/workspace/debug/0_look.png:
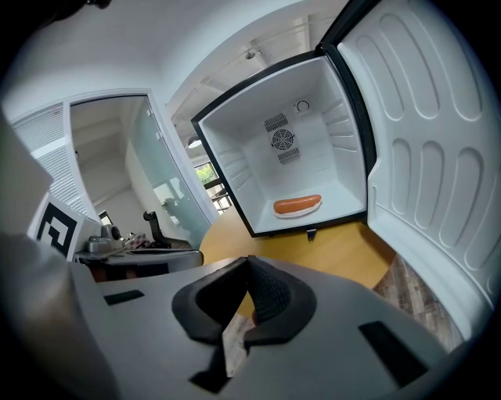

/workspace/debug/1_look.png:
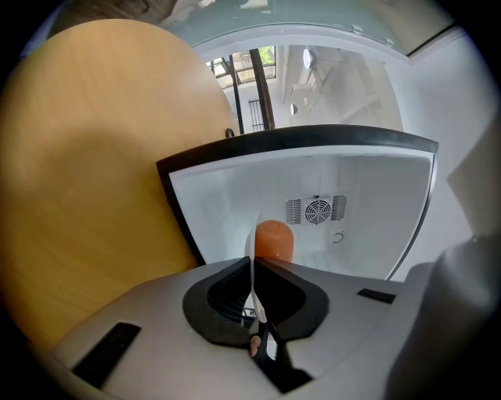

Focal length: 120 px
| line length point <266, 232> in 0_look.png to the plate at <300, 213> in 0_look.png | 5.3 inches |
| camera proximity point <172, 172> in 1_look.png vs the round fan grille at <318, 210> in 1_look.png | point <172, 172> in 1_look.png |
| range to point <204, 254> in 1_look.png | 7.8 inches |
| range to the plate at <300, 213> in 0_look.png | 15.0 inches |
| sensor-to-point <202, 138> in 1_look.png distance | 11.9 inches |
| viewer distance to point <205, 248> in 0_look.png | 21.9 inches |
